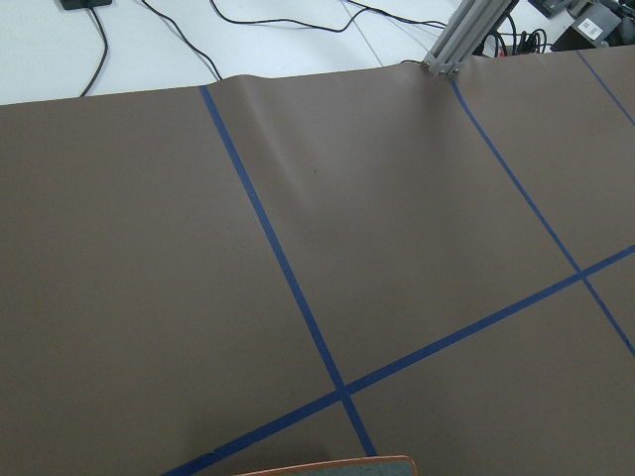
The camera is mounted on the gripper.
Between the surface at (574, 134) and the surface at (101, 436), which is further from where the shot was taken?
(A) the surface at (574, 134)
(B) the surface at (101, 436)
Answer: (A)
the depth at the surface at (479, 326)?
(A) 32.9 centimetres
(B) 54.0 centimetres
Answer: (B)
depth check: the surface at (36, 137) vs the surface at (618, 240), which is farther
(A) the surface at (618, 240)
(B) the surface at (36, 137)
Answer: (A)
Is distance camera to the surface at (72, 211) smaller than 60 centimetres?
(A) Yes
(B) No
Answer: (A)
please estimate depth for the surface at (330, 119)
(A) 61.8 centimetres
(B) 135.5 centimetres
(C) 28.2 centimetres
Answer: (A)
